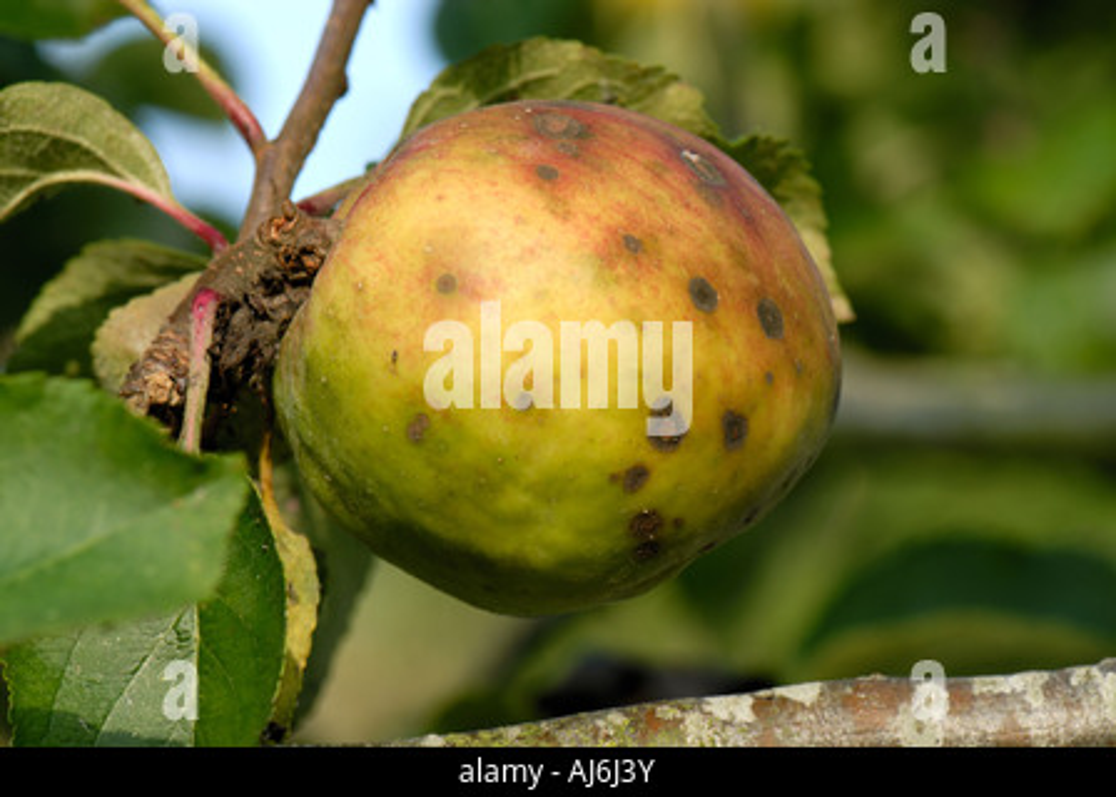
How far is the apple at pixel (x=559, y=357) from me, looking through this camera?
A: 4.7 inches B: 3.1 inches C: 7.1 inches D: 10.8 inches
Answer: D: 10.8 inches
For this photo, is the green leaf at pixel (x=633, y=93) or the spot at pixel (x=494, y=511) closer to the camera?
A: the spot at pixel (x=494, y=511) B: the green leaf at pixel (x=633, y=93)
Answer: A: the spot at pixel (x=494, y=511)
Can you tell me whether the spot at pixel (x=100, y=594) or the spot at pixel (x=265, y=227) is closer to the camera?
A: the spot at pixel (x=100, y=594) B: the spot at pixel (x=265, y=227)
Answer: A: the spot at pixel (x=100, y=594)
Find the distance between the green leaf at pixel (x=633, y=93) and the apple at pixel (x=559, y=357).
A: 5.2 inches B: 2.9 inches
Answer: B: 2.9 inches
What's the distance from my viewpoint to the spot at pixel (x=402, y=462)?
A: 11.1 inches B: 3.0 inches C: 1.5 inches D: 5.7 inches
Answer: A: 11.1 inches
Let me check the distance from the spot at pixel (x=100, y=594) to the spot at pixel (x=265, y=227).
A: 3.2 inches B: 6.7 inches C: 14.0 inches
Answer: A: 3.2 inches
